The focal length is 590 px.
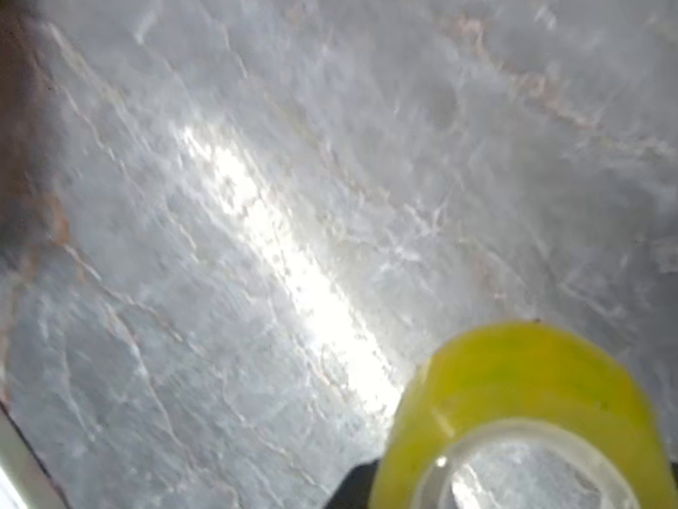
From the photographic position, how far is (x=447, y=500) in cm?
7.7

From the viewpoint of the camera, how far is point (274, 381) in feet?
0.624

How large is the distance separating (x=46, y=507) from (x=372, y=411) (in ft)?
0.336

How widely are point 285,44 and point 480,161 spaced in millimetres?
66

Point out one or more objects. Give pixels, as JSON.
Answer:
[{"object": "yellow-green transparent tape roll", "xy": [531, 387]}]

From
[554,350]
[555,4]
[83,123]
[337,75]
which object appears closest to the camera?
[554,350]

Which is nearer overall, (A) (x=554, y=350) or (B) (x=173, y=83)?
(A) (x=554, y=350)

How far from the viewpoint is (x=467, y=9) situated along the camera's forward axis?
16.2cm

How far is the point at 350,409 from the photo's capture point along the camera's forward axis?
0.183m

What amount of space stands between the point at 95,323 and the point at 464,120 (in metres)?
0.123

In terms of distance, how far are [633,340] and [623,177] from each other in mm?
44

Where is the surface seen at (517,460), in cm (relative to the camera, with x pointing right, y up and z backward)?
(5.1, -5.5, -16.9)

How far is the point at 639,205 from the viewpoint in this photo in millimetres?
151

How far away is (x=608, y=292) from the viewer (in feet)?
0.511

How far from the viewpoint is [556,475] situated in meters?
0.166

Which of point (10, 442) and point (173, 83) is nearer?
point (173, 83)

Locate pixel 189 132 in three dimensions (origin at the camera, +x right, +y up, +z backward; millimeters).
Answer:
(-41, 35, -192)

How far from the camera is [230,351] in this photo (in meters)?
0.194
